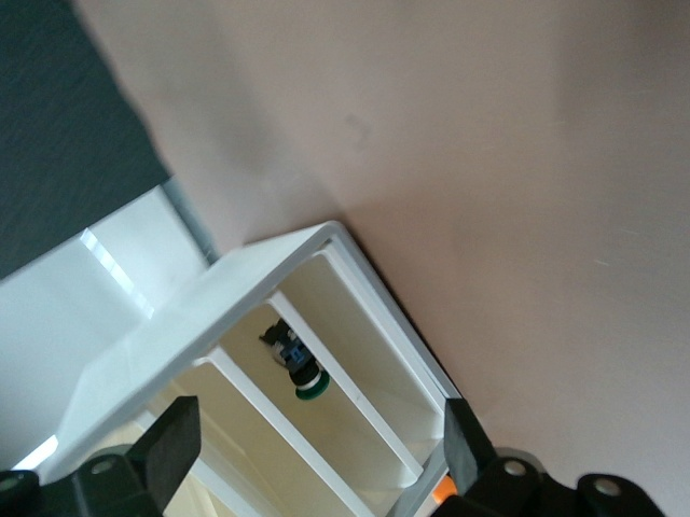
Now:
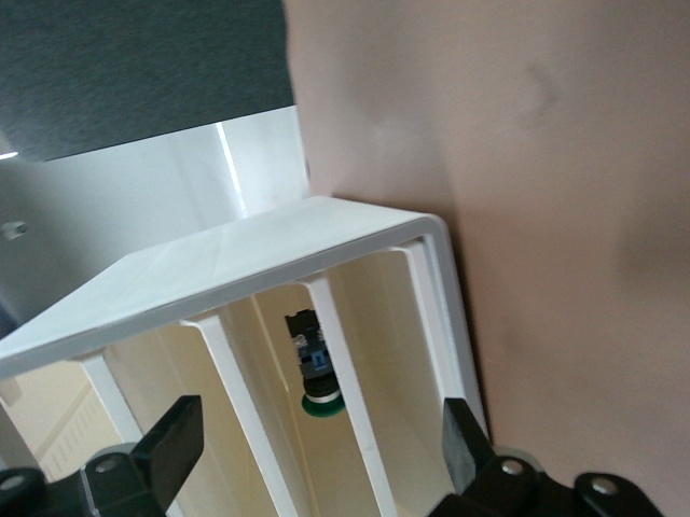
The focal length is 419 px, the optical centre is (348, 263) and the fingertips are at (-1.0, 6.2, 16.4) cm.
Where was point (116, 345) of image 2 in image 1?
[150, 402]
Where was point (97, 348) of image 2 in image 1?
[140, 406]
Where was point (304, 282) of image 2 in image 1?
[267, 299]
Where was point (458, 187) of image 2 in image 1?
[339, 197]
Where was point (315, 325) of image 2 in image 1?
[285, 329]
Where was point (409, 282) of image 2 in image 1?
[334, 273]
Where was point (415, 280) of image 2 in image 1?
[338, 269]
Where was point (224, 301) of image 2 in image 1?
[219, 333]
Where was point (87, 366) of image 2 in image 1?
[140, 421]
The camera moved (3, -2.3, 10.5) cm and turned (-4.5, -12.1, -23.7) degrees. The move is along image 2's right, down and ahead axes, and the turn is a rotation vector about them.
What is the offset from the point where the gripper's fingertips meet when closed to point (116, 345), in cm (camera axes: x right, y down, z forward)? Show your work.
Same point in image 1: (150, 402)
Lens distortion: small
With the camera's turn undone = (150, 402) rotated by (4.5, 12.1, 23.7) degrees = (222, 293)
Parallax in x = 222 − 116 = 106 px
Pixels from centre = 222 − 348 = -126 px
Depth = (focal length × move right − pixels from centre × move ahead) ÷ parallax = (419 × 3 − (-126) × 10.5) ÷ 106 = (1257 − (-1323)) ÷ 106 = 2580 ÷ 106 = 24.3 cm
Right of the camera ≈ -13.6 cm
Down from the camera ≈ 4.8 cm
Offset = (right, down, depth) − fingertips = (-13.6, 4.8, 24.3) − (-1.0, 6.2, 16.4) = (-12.6, -1.4, 7.9) cm
Between the fingers? no
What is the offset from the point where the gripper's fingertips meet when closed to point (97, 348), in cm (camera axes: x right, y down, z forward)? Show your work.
Same point in image 1: (140, 406)
Lens distortion: small
With the camera's turn undone = (140, 406) rotated by (4.5, 12.1, 23.7) degrees = (213, 292)
Parallax in x = 213 − 97 = 116 px
Pixels from centre = 213 − 348 = -135 px
Depth = (focal length × move right − pixels from centre × move ahead) ÷ parallax = (419 × 3 − (-135) × 10.5) ÷ 116 = (1257 − (-1417.5)) ÷ 116 = 2674.5 ÷ 116 = 23.1 cm
Right of the camera ≈ -14.0 cm
Down from the camera ≈ 4.8 cm
Offset = (right, down, depth) − fingertips = (-14.0, 4.8, 23.1) − (-1.0, 6.2, 16.4) = (-13.0, -1.4, 6.7) cm
Between the fingers? no
